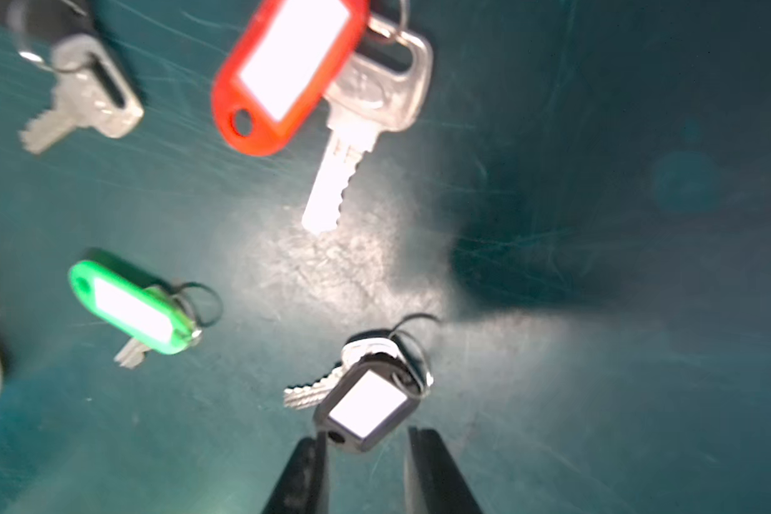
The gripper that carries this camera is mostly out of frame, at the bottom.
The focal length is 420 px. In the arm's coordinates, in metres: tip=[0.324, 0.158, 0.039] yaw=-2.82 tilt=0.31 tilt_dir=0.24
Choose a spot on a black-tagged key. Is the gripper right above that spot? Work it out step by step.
Black-tagged key: at (368, 408)
Going straight down, the gripper lands at: (411, 373)
Error right in the picture ≈ -0.012 m
Error up in the picture ≈ -0.018 m
Picture right, in the arm's axes = (cos(yaw), sin(yaw)) = (cos(-2.82), sin(-2.82)) = (-0.949, -0.316)
Picture up, in the arm's axes = (-sin(yaw), cos(yaw)) = (0.316, -0.949)
Move = error right · picture right + error up · picture up = -0.012 · (-0.949, -0.316) + (-0.018) · (0.316, -0.949) = (0.006, 0.021) m
Goal = tip + move = (0.324, 0.158) + (0.006, 0.021) = (0.330, 0.179) m
Length of the move = √(0.006² + 0.021²) = 0.022 m
Lined up (within 0.02 m)? 0.022 ≥ 0.02, so no
